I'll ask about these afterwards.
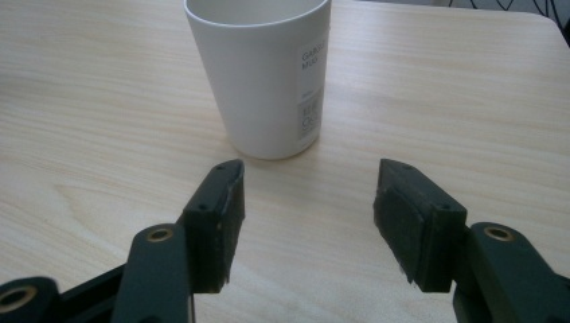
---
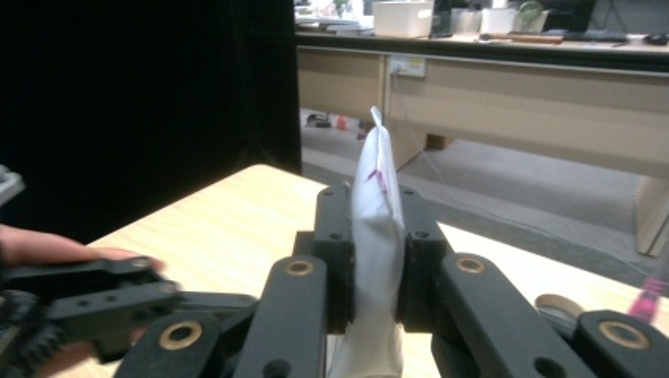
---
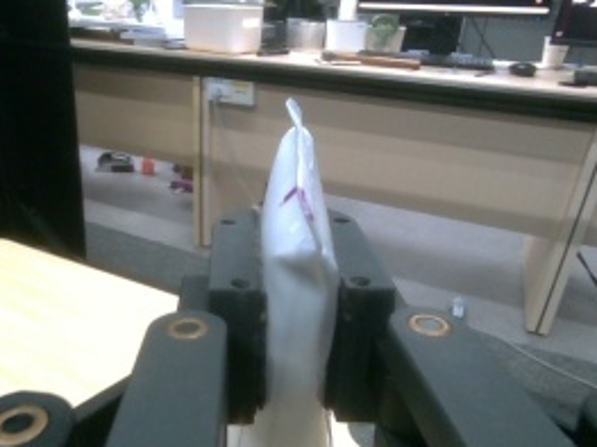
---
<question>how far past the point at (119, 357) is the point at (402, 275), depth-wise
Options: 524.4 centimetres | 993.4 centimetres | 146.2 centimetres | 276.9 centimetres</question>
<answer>146.2 centimetres</answer>
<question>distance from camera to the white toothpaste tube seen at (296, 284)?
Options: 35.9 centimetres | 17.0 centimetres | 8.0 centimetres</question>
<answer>8.0 centimetres</answer>
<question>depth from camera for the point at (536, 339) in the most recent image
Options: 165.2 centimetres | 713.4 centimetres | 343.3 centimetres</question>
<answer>165.2 centimetres</answer>
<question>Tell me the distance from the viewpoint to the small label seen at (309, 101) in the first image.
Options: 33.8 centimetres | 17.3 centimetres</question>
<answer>17.3 centimetres</answer>
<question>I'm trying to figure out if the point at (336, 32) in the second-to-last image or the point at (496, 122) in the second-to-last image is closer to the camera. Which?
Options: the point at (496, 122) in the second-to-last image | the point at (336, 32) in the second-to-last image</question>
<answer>the point at (496, 122) in the second-to-last image</answer>
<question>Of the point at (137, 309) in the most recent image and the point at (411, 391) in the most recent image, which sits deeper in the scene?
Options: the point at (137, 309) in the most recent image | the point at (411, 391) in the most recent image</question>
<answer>the point at (137, 309) in the most recent image</answer>
